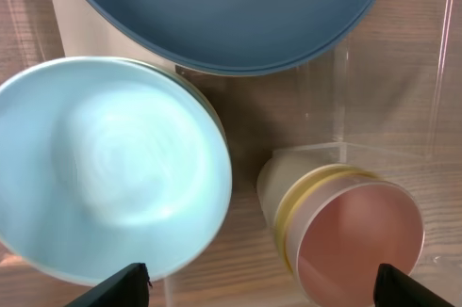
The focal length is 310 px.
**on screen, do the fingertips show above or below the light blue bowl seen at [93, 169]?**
below

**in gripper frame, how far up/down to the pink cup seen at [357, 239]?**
down: 3.8 cm

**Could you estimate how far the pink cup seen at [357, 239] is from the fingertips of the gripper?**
9.2 cm

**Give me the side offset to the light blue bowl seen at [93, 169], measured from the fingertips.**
left: 11.4 cm

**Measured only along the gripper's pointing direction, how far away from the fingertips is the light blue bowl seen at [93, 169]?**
11.4 cm

